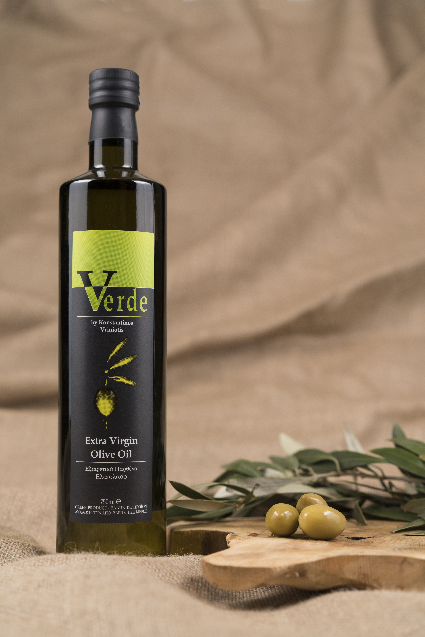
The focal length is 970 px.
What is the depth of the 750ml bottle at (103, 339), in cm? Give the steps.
Edge pixels: (110, 68), (110, 552)
Real size ≈ 32.0 cm
Apparent size = 552 - 68 = 484 px
Depth = focal length × real size / apparent size = 970 × 32.0 / 484 = 64.1 cm
